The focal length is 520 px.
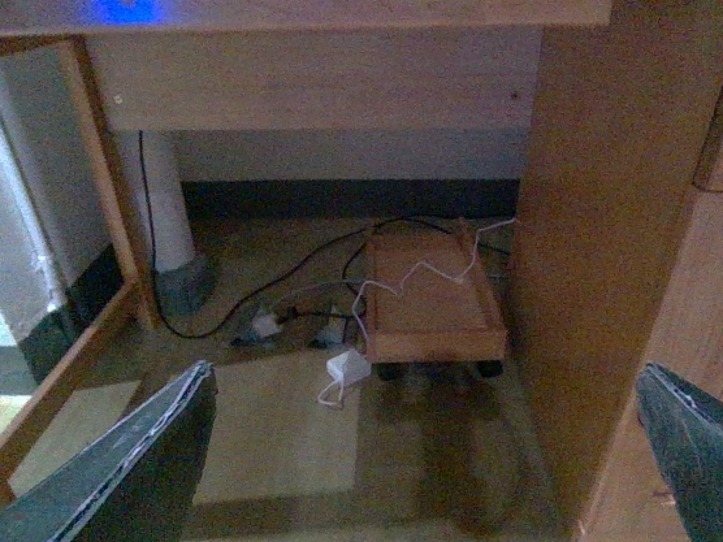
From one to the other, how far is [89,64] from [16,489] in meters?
0.70

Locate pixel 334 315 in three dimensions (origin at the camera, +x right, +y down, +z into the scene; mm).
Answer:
(-57, 95, 1125)

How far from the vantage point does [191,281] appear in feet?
3.85

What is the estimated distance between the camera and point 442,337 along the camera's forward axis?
902 millimetres

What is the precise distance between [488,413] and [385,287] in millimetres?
331

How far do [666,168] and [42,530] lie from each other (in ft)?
1.60

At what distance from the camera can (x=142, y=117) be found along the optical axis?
0.96 metres

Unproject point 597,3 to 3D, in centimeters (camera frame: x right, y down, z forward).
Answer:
(13.2, -15.0, 28.1)

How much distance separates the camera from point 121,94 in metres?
0.94

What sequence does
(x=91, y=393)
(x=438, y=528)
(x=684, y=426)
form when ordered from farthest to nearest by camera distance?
(x=91, y=393)
(x=438, y=528)
(x=684, y=426)

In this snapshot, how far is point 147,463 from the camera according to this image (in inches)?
3.06

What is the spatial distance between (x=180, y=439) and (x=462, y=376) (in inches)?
35.52

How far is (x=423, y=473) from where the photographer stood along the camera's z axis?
2.564ft

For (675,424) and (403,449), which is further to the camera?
(403,449)

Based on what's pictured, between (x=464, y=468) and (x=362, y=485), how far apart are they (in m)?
0.16

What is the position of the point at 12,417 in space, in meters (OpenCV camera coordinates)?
(-0.566, 0.239, 0.855)

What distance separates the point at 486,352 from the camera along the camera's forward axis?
918mm

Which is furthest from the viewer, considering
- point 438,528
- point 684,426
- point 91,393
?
point 91,393

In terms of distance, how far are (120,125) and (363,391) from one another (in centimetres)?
66.6

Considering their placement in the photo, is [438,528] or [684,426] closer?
[684,426]

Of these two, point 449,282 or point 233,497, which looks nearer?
point 233,497

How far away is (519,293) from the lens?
890 millimetres

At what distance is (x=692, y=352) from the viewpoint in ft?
1.53
